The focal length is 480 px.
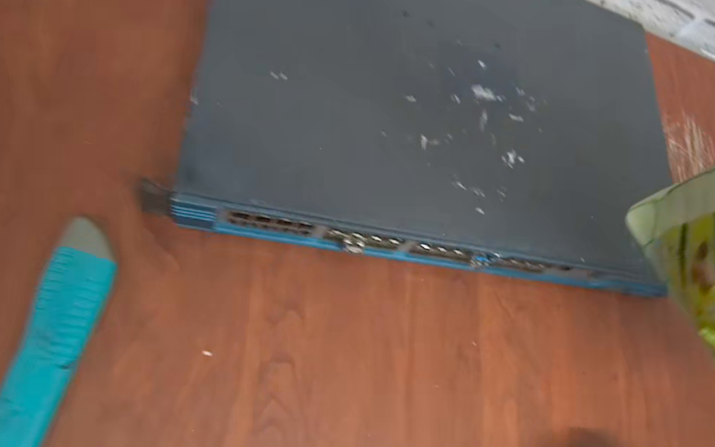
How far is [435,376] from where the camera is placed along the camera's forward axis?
1.172 feet

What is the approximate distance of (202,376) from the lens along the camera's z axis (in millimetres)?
313

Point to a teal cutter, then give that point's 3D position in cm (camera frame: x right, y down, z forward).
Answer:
(33,373), at (-17.2, 7.6, 27.8)

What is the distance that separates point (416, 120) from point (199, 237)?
17.5cm

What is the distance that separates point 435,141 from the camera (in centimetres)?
36.7

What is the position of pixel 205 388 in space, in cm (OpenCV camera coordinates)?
(-9.2, 9.6, 31.1)

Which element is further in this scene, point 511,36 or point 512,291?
point 511,36

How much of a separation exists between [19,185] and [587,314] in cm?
43.8

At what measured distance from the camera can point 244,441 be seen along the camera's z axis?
1.011 ft

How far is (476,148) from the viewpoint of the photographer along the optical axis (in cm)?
37.7

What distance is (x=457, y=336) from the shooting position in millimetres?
372

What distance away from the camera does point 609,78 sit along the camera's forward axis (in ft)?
1.488

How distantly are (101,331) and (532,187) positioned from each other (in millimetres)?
318

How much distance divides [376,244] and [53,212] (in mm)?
206

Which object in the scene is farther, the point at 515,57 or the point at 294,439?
the point at 515,57

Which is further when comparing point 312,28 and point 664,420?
point 664,420

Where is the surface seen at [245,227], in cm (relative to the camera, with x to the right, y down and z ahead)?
(-7.4, 0.3, 33.7)

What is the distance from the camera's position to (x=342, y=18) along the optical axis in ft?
1.236
